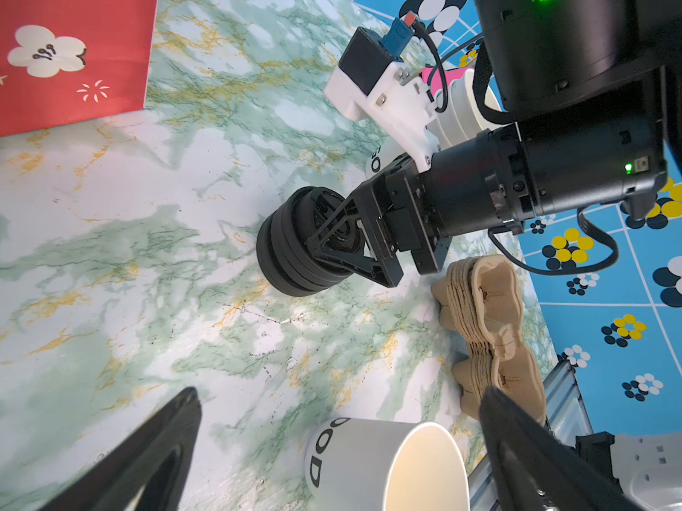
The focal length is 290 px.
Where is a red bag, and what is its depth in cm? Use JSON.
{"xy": [18, 66], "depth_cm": 16.1}
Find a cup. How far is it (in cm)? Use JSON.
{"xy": [376, 465], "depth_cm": 18.4}
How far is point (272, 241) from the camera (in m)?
0.26
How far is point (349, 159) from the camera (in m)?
0.39
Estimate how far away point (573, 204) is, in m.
0.15
